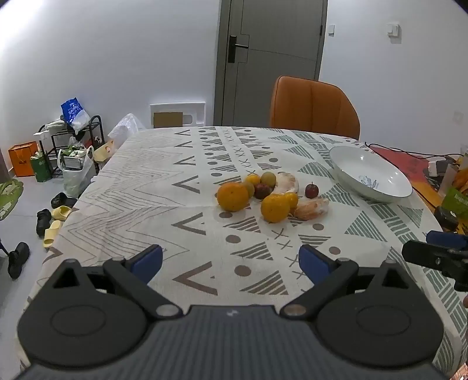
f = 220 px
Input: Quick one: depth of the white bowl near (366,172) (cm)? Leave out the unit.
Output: 43.6
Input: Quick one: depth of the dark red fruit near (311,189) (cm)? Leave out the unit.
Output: 34.2
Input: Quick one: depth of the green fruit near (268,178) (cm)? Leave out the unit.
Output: 35.3
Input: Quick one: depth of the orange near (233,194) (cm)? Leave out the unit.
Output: 29.0
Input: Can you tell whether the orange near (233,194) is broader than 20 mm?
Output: yes
